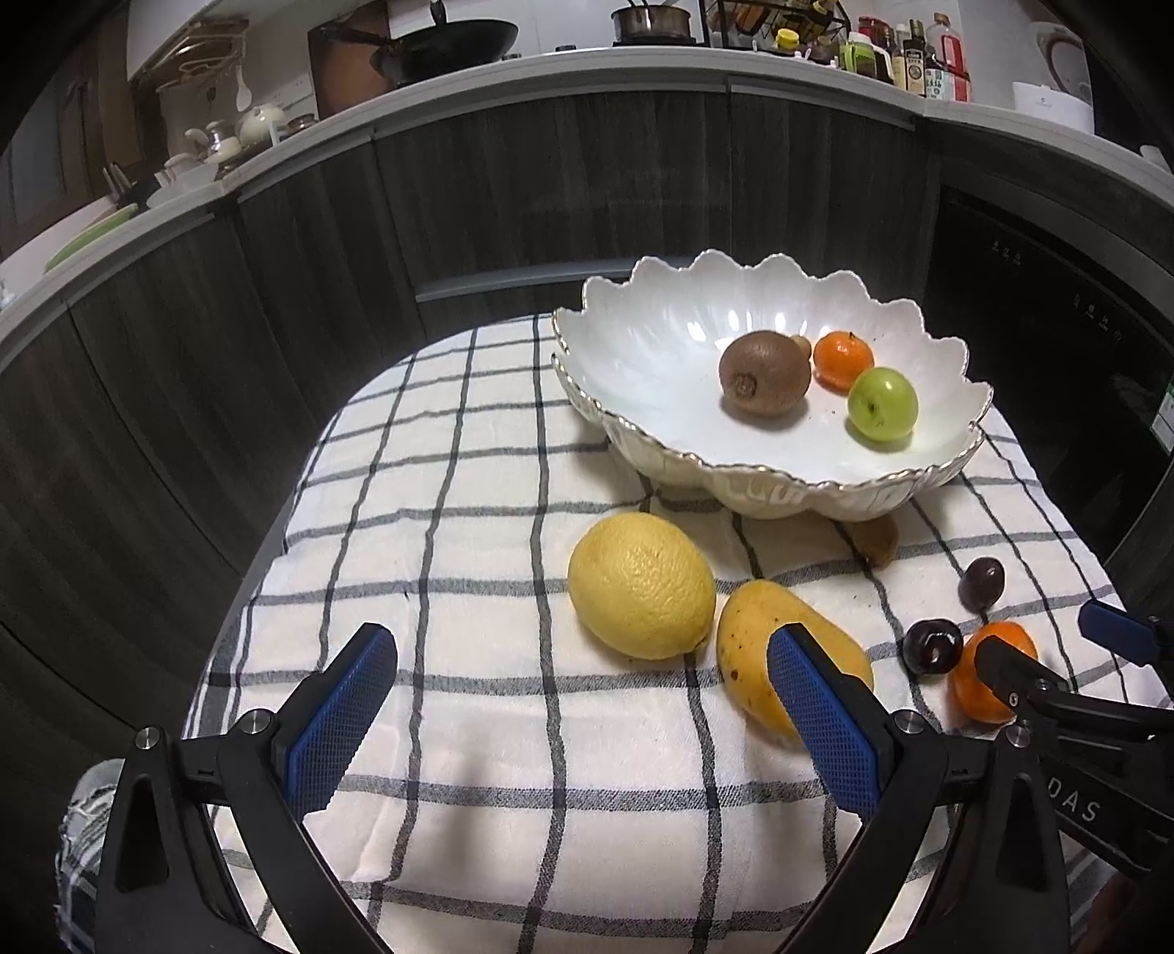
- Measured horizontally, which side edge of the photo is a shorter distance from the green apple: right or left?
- right
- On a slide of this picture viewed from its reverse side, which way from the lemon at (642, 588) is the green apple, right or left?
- left
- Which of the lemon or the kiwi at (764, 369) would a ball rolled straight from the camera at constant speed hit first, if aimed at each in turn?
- the lemon
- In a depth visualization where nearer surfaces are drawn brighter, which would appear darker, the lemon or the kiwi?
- the kiwi
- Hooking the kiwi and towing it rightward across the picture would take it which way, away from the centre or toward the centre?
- away from the centre
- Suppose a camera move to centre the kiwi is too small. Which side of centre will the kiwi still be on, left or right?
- right
